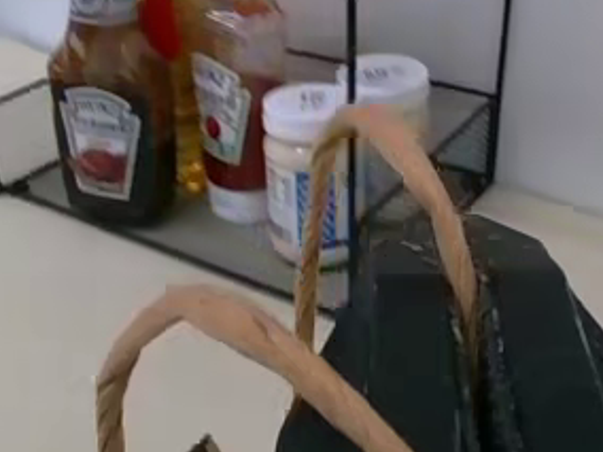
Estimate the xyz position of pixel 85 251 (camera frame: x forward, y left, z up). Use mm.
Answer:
(533, 133, -15)

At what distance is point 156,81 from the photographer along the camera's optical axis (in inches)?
20.01

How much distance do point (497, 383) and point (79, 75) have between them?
47.9 cm

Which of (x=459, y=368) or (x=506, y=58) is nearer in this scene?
(x=459, y=368)

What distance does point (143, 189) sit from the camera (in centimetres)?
52.8

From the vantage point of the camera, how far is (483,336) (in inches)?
2.75

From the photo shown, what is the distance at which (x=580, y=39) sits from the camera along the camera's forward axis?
0.51m

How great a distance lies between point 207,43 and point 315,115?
0.298ft

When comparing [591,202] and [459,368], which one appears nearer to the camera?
[459,368]

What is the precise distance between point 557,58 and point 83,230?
324 millimetres

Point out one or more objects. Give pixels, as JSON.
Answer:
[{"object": "cord handle", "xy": [247, 372]}]

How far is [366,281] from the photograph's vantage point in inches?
2.90

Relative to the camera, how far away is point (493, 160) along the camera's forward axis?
57.1 centimetres

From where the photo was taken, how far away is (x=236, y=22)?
0.49 meters

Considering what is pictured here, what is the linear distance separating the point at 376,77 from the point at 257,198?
0.11m

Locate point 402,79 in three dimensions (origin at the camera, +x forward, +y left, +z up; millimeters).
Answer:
(497, -61, 88)

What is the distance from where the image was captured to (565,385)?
64mm

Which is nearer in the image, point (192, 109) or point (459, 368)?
point (459, 368)
